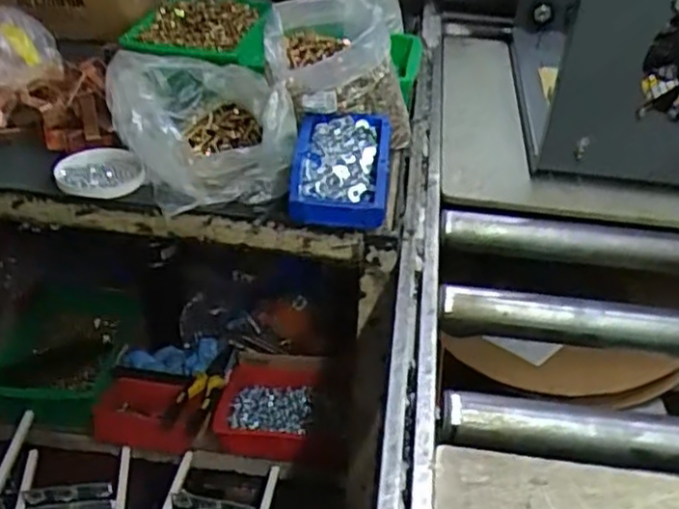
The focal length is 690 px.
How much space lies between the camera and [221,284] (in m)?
1.122

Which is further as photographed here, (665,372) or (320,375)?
(320,375)

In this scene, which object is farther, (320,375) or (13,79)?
(320,375)

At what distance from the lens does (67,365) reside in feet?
3.500

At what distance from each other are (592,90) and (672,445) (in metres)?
0.407

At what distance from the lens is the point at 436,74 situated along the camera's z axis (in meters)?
1.077

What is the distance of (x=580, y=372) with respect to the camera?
0.896 m

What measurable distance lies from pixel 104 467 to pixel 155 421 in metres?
0.114

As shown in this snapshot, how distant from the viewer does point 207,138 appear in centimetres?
82.0

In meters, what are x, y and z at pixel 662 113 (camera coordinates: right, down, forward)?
(0.376, -0.165, 0.808)

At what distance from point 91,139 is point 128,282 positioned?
392 millimetres

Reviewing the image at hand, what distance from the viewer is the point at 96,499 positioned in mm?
897

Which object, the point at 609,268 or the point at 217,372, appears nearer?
the point at 609,268

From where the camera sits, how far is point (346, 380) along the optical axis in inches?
39.01

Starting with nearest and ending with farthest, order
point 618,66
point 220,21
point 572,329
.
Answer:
1. point 572,329
2. point 618,66
3. point 220,21

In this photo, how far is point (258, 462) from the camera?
0.980m

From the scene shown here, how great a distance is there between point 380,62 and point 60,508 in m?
0.687

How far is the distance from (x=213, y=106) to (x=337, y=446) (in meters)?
0.494

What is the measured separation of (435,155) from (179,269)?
46.2 centimetres

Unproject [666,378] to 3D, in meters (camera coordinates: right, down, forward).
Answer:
(0.418, 0.158, 0.884)

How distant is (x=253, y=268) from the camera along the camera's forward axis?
1080mm

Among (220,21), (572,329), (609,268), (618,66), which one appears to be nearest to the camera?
(572,329)

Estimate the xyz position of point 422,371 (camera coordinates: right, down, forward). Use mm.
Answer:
(72, 102, 602)
